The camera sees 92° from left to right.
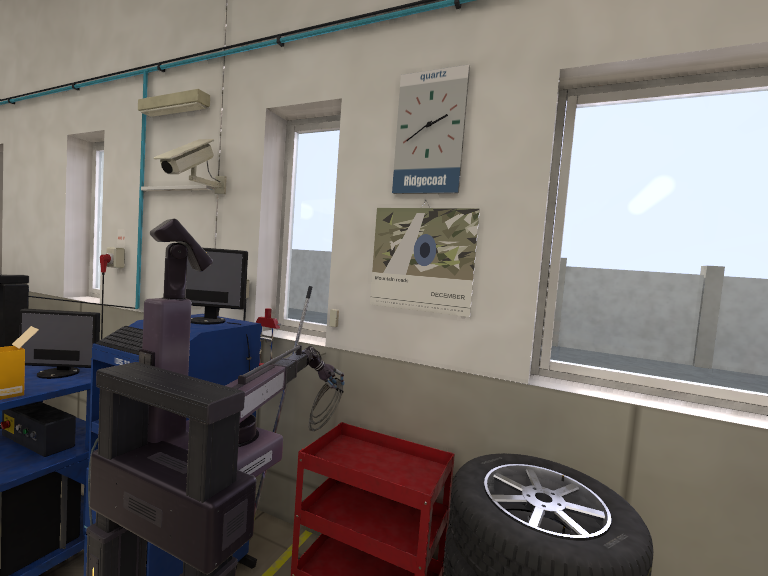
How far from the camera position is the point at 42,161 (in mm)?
3456

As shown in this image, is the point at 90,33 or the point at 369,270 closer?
the point at 369,270

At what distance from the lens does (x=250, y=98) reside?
2.412 m

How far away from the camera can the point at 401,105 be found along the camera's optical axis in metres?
1.961

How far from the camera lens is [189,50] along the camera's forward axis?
8.628 feet

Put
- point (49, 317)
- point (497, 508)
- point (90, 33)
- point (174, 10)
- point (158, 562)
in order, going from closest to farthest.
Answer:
point (497, 508) → point (158, 562) → point (49, 317) → point (174, 10) → point (90, 33)

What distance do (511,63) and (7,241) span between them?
16.074ft

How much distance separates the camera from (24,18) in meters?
3.525

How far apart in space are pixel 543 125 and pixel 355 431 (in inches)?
72.50

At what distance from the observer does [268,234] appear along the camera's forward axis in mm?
2488

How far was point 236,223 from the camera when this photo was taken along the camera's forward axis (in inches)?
97.94

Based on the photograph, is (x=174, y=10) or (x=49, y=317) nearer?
(x=49, y=317)

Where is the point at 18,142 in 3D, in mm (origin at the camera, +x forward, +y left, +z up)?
(3626, 3579, 1425)

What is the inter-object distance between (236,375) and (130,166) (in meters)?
2.216

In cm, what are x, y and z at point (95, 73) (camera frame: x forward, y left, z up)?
(308.8, 240.7, 178.9)

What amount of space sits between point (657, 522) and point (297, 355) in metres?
1.694

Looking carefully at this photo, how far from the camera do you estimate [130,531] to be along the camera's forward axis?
1049mm

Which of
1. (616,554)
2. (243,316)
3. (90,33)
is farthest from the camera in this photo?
(90,33)

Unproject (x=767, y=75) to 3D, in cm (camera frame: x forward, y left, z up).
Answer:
(152.4, -157.8, 87.5)

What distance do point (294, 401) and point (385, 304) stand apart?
0.885 m

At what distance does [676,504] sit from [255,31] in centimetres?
336.6

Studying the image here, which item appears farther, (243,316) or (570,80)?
(243,316)

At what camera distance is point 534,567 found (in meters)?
1.063
